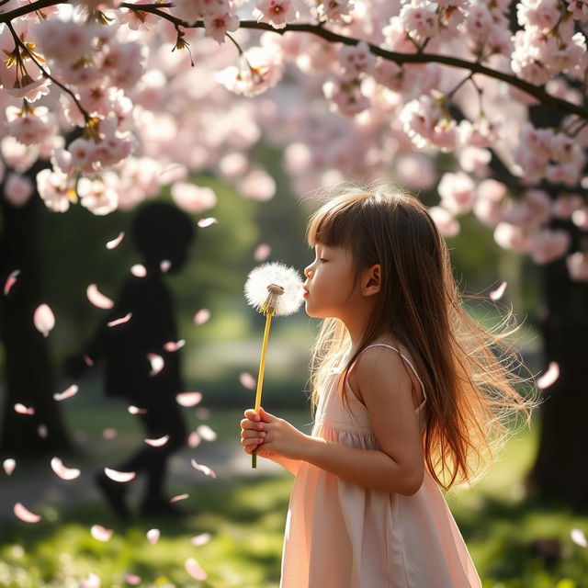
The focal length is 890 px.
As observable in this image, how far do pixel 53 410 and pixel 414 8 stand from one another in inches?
214

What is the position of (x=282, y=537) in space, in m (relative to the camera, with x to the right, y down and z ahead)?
(-0.06, 1.32, 4.86)

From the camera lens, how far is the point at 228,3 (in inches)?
81.4

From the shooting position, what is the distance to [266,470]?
7344 millimetres

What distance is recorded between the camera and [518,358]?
2.41 m

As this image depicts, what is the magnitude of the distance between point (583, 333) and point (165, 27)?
339 cm

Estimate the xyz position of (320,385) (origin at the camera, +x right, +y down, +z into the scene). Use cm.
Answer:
(7, 24, 229)

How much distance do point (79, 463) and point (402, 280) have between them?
5.67 metres

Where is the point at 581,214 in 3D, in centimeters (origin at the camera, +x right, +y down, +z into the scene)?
(160, -44, 496)

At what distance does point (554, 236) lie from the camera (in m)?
4.98

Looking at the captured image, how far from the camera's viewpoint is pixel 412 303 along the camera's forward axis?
2051mm

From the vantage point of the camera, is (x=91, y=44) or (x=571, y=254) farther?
(x=571, y=254)

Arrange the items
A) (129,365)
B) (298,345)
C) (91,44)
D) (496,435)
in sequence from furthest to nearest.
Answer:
(298,345)
(129,365)
(496,435)
(91,44)

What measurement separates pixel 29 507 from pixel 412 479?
4.35 meters

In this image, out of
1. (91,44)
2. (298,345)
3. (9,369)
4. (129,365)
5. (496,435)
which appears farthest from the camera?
(298,345)

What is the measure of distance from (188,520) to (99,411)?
6.37 metres

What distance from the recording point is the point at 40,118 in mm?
2576

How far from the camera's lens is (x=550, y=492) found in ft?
18.1

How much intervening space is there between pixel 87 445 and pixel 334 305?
22.5 ft

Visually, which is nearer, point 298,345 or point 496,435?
point 496,435

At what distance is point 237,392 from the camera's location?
510 inches

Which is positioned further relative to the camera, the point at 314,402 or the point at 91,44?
the point at 314,402

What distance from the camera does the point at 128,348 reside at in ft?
16.1
